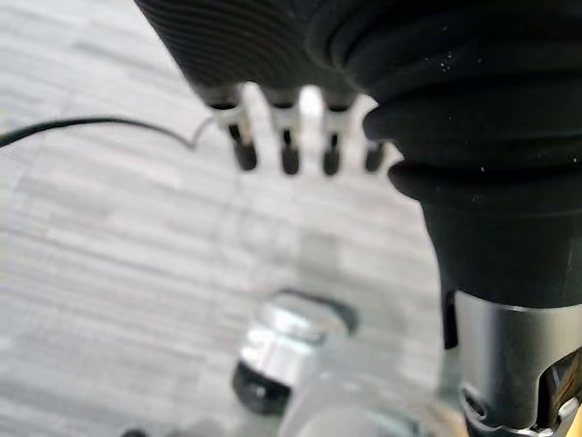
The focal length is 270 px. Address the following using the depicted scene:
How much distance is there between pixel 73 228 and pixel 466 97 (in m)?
0.689

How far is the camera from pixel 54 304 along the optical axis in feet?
1.695

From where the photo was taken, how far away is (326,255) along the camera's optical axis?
610 millimetres

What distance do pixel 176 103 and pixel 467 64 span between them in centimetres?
70.6

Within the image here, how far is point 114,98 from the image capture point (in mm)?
609

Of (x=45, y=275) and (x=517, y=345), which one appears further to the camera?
(x=45, y=275)

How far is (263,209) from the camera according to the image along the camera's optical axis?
1.996ft

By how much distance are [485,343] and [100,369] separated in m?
0.646

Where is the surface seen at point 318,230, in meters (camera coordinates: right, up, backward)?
(0.042, -0.009, -0.618)

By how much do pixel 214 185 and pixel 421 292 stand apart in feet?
1.708

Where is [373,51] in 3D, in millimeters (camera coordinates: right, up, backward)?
(13, 31, -50)

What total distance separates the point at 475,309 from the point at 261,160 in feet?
1.966

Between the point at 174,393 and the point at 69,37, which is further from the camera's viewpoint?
the point at 69,37

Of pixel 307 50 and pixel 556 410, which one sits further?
pixel 556 410

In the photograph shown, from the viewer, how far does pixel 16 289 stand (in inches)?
20.14

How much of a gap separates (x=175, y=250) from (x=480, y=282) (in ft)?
1.911

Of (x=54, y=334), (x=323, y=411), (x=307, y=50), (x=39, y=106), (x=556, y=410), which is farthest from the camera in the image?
(x=39, y=106)

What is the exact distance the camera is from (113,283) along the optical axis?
537 millimetres

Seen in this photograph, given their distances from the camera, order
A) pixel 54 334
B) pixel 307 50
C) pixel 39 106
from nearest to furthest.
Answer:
1. pixel 307 50
2. pixel 54 334
3. pixel 39 106

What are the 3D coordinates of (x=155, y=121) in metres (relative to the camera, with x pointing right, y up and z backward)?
(-0.319, 0.233, -0.612)

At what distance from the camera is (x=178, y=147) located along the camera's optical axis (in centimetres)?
60.8

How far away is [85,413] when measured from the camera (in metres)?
0.493

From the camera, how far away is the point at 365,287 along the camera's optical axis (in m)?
0.609
